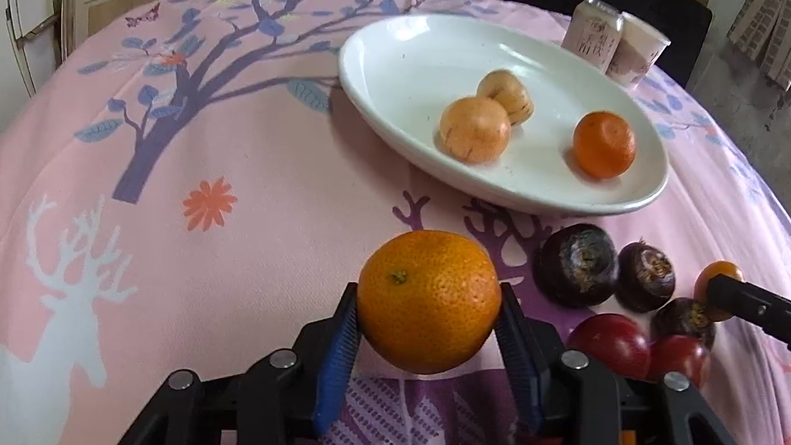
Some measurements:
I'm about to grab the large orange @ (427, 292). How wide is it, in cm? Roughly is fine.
4 cm
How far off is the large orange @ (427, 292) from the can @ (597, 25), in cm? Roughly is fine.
38 cm
